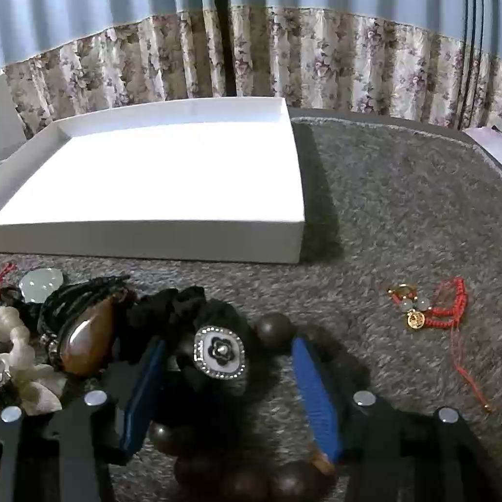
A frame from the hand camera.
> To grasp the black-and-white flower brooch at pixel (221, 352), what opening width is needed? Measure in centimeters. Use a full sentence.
The real-world width of the black-and-white flower brooch at pixel (221, 352) is close to 2.0 centimeters.
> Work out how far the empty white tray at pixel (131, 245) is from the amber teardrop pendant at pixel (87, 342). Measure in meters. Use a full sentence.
The amber teardrop pendant at pixel (87, 342) lies at a distance from the empty white tray at pixel (131, 245) of about 0.079 meters.
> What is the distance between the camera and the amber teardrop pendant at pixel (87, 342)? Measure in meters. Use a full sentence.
The amber teardrop pendant at pixel (87, 342) has a depth from the camera of 0.120 meters.
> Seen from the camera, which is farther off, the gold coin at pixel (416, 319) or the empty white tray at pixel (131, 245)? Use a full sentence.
In this photo, of the gold coin at pixel (416, 319) and the empty white tray at pixel (131, 245), the more distant one is the empty white tray.
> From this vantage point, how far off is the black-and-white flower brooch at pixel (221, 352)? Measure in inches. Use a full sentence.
The black-and-white flower brooch at pixel (221, 352) appears at a camera distance of 4.2 inches.
